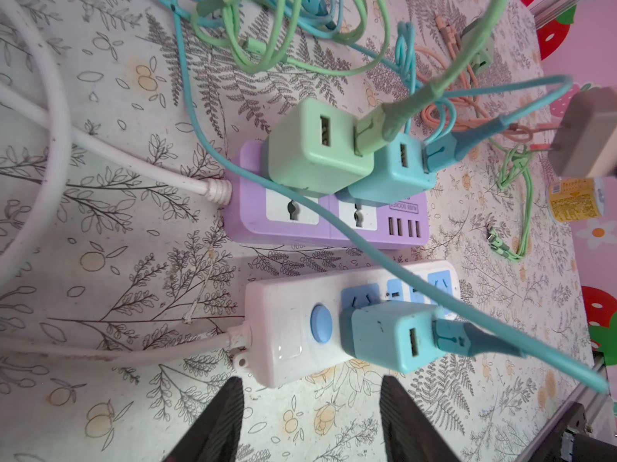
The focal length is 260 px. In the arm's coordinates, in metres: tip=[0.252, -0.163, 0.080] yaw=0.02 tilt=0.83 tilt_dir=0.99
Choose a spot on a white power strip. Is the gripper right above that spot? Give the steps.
White power strip: at (284, 355)
Spot straight below the gripper: (262, 364)
Offset right in the picture ~ 0.010 m
Offset up in the picture ~ 0.004 m
Picture right, in the arm's axes = (cos(yaw), sin(yaw)) = (cos(0.02), sin(0.02)) = (1.000, 0.020)
Picture up, in the arm's axes = (-sin(yaw), cos(yaw)) = (-0.020, 1.000)
Move = offset right * picture right + offset up * picture up = 0.010 * (1.000, 0.020) + 0.004 * (-0.020, 1.000) = (0.010, 0.004) m
Target = tip + move = (0.252, -0.163) + (0.010, 0.004) = (0.262, -0.159) m
Distance to move = sqrt(0.010**2 + 0.004**2) = 0.011 m
Lined up (within 0.02 m)? 0.011 < 0.02, so yes
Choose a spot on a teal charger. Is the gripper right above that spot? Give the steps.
Teal charger: at (400, 178)
Spot straight below the gripper: (262, 364)
Offset right in the picture ~ 0.051 m
Offset up in the picture ~ 0.087 m
Picture right, in the arm's axes = (cos(yaw), sin(yaw)) = (cos(0.02), sin(0.02)) = (1.000, 0.020)
Picture up, in the arm's axes = (-sin(yaw), cos(yaw)) = (-0.020, 1.000)
Move = offset right * picture right + offset up * picture up = 0.051 * (1.000, 0.020) + 0.087 * (-0.020, 1.000) = (0.049, 0.088) m
Target = tip + move = (0.252, -0.163) + (0.049, 0.088) = (0.301, -0.075) m
Distance to move = sqrt(0.049**2 + 0.088**2) = 0.101 m
Lined up (within 0.02 m)? 0.101 >= 0.02, so no
